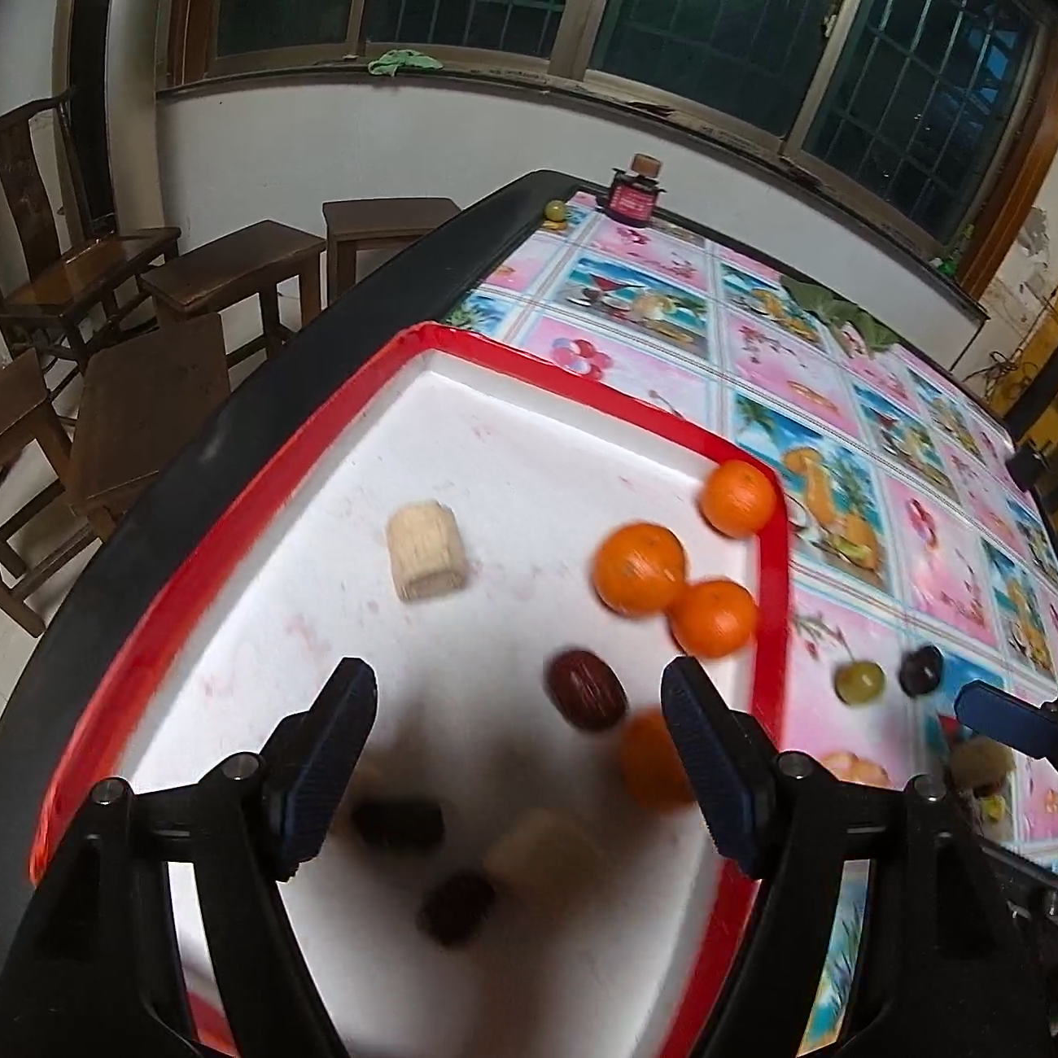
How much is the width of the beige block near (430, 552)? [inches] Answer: 1.0 inches
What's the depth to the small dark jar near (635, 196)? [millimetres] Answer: 476 millimetres
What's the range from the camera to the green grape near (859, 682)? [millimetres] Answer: 187 millimetres
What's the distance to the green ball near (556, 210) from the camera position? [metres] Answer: 0.447 metres
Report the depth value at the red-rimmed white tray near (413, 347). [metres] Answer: 0.241 metres
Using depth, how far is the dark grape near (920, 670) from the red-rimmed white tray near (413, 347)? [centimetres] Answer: 32.1 centimetres
